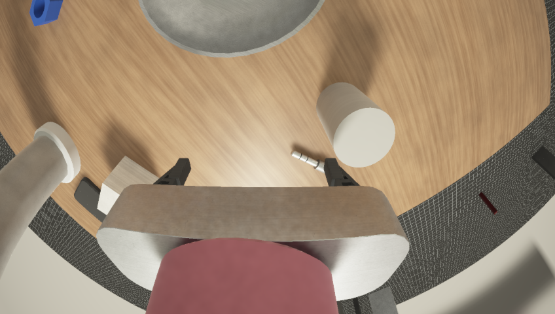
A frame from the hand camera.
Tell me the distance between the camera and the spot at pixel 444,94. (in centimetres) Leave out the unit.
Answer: 19.3
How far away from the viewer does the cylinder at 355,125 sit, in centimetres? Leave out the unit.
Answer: 14.1
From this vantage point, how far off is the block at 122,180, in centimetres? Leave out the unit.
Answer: 20.1
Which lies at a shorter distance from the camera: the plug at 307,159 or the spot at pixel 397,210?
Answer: plug at 307,159
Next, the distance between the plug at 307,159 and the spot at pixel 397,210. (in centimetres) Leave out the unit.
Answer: 17.1
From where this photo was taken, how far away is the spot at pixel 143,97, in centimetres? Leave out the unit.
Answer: 18.9
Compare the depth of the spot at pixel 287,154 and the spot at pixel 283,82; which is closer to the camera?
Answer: spot at pixel 283,82
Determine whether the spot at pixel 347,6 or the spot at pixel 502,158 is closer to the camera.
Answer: spot at pixel 347,6
